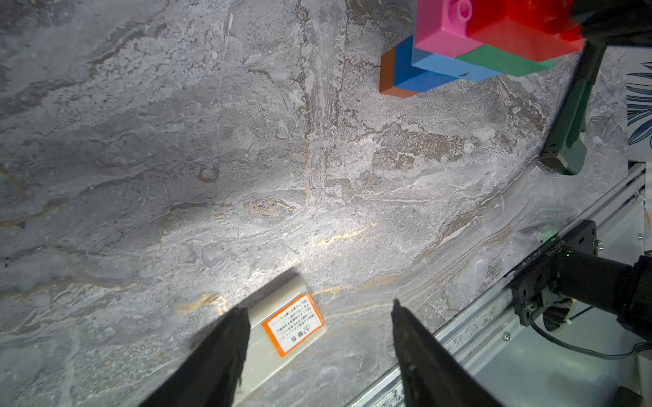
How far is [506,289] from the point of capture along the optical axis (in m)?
0.309

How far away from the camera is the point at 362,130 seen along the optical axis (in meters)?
0.206

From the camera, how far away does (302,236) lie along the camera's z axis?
0.196 m

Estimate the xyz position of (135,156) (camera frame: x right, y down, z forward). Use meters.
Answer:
(-0.121, -0.022, 0.148)

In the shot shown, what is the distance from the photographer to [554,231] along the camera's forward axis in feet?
1.100

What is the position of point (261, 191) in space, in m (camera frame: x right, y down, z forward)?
(-0.047, -0.001, 0.180)

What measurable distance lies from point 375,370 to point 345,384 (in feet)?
0.114

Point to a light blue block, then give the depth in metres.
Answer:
(459,60), 0.138 metres

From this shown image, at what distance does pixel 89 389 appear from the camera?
0.500 ft

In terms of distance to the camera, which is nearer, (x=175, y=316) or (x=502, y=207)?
(x=175, y=316)

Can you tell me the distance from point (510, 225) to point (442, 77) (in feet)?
0.777

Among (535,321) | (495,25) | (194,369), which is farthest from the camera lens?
(535,321)

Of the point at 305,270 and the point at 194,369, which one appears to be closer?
the point at 194,369

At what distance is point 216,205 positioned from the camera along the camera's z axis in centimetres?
16.9

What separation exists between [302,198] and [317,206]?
1.5cm

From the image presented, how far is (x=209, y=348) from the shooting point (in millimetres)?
70

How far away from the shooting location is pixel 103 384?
0.155m

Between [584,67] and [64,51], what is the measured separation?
53.3 cm
